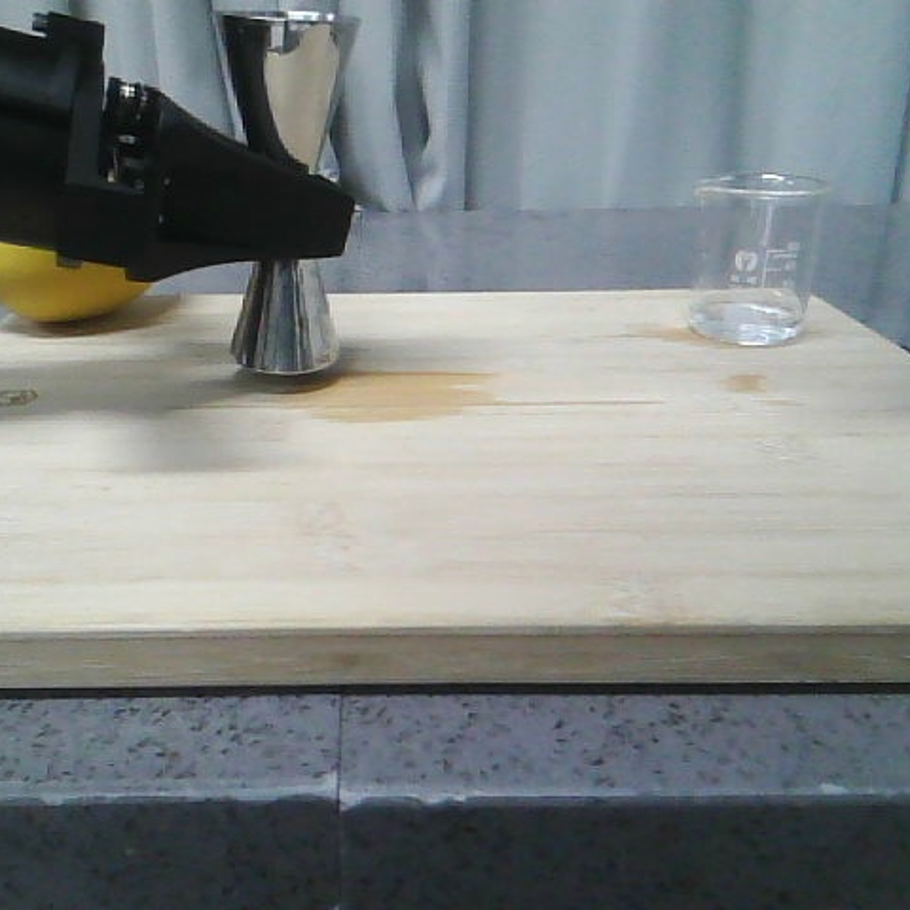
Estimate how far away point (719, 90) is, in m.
0.74
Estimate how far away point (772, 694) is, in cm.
20.7
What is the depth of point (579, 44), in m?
0.75
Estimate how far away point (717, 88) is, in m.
0.74
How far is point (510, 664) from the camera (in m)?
0.20
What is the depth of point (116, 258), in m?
0.23
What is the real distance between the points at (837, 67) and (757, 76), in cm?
5.8
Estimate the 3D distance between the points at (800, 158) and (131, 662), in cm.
73.6
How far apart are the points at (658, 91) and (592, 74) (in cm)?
5.9
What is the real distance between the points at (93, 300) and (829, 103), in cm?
62.8
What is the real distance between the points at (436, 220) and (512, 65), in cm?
14.3
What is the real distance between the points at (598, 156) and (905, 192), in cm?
24.9
